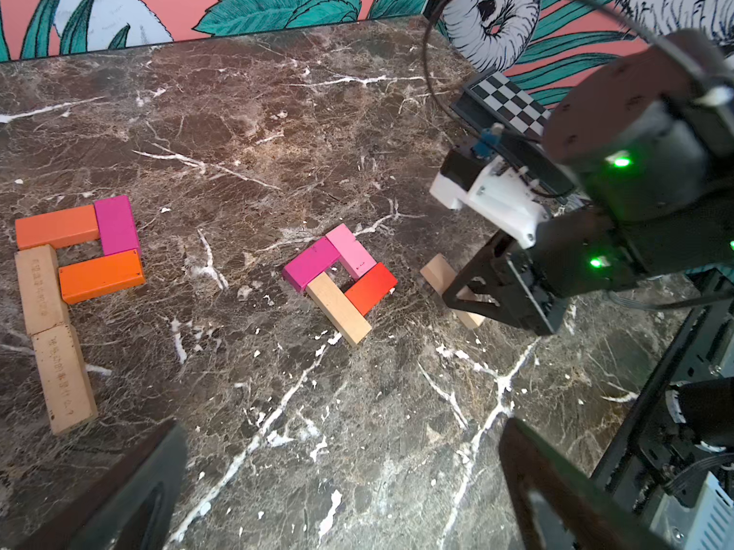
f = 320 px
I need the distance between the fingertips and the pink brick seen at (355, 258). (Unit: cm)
27 centimetres.
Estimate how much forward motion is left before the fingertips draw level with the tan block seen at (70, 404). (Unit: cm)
10 centimetres.
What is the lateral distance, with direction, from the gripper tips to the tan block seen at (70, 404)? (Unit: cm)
Left 20 centimetres.
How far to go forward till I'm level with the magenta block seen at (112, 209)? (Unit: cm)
24 centimetres.
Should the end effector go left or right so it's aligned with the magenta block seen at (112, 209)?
Left.
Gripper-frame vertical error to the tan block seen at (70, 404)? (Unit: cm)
Down 11 centimetres.
